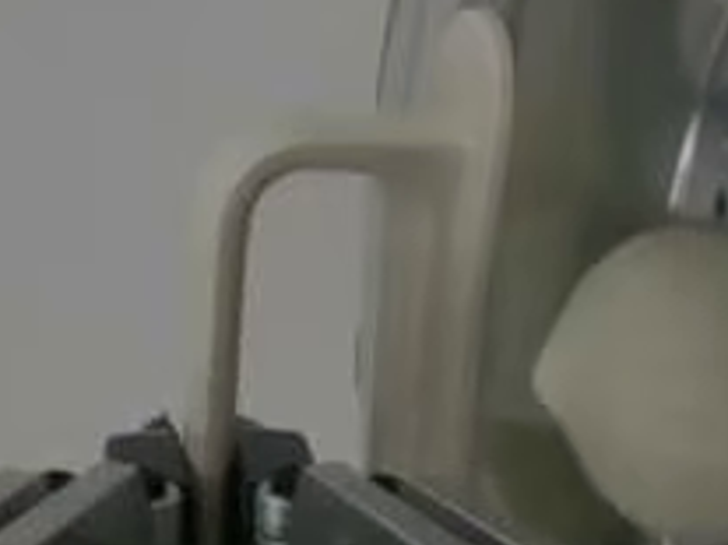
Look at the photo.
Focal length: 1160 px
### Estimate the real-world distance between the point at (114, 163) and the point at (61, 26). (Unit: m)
0.065

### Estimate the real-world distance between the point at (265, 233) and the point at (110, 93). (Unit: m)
0.096

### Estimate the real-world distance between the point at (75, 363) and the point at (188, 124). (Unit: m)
0.120

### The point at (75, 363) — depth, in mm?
518

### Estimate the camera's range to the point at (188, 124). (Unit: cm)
50.5

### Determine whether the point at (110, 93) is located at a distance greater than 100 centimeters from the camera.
nope

